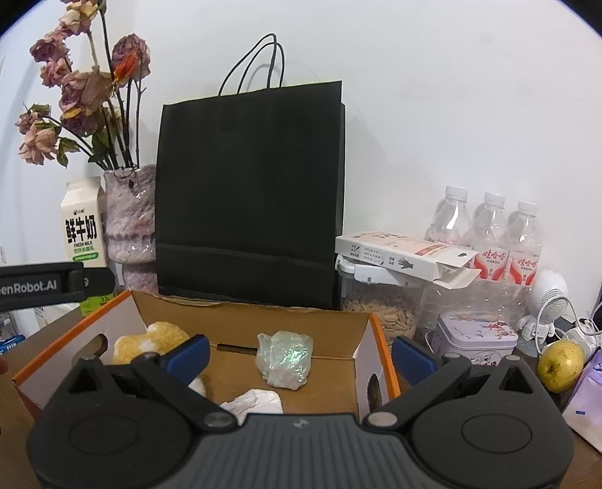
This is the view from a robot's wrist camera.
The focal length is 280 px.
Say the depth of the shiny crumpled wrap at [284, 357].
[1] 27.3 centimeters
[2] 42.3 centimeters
1

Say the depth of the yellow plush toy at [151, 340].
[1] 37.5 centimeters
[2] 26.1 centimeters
2

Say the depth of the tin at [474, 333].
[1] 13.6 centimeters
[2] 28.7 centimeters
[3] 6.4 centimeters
2

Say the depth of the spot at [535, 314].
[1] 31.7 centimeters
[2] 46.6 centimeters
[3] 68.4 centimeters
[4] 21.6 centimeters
1

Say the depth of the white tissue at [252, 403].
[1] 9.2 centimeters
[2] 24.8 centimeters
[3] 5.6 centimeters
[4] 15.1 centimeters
2

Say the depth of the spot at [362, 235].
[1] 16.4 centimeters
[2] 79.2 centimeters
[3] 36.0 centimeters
3

